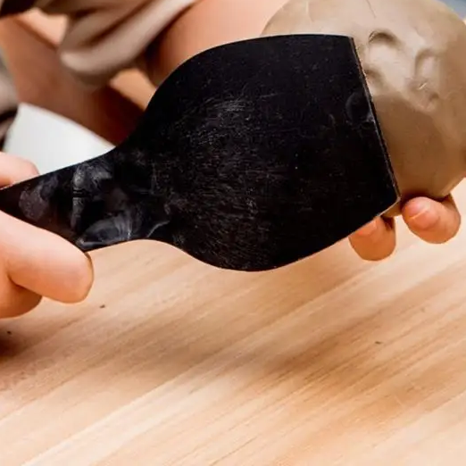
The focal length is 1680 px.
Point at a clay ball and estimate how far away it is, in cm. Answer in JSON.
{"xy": [407, 73], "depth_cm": 60.2}
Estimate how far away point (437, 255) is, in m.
0.669
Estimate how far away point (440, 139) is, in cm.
60.5
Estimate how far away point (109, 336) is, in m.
0.643
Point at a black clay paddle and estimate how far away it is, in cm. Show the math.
Location: (232, 159)
Endpoints: (7, 212), (375, 120)
Span in the image = √((375 − 7)² + (212 − 120)²) = 379 px
Actual span ≈ 13.6 cm
Depth = focal length × actual span ÷ span in the image = 1680 × 13.6 ÷ 379 = 60.3 cm
